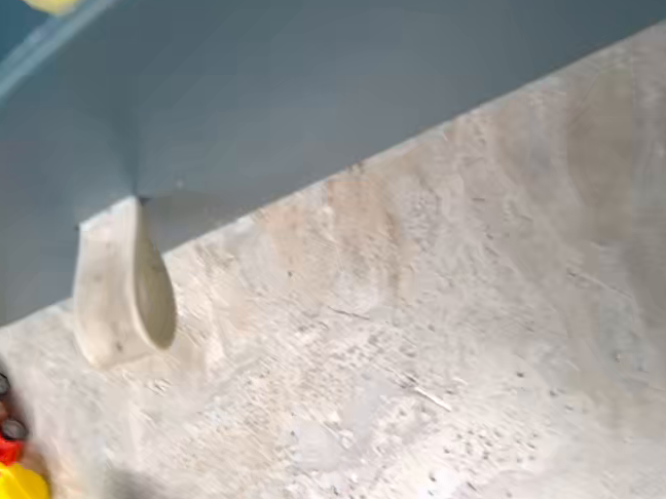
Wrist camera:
Prompt: I want the depth gap: how far behind the spot at pixel (x=433, y=305) is the spot at pixel (x=96, y=406)? Reply in plain English.
Response: The offset in depth of the spot at pixel (x=96, y=406) relative to the spot at pixel (x=433, y=305) is 0.068m.

Prompt: Depth ordering question: the spot at pixel (x=480, y=365) in front of the spot at pixel (x=159, y=373) relative to the camera?
Response: Yes

Prompt: Please determine whether the spot at pixel (x=564, y=145) is closer to the camera than the spot at pixel (x=347, y=306).
Response: Yes

Prompt: Need depth of the spot at pixel (x=640, y=457) from the camera. Reply in plain English.
Response: The spot at pixel (x=640, y=457) sits 0.162m from the camera.

Prompt: Please give distance of the spot at pixel (x=564, y=145) from the spot at pixel (x=159, y=373). Reply in plain English.
Response: The spot at pixel (x=564, y=145) and the spot at pixel (x=159, y=373) sit about 0.146m from each other.

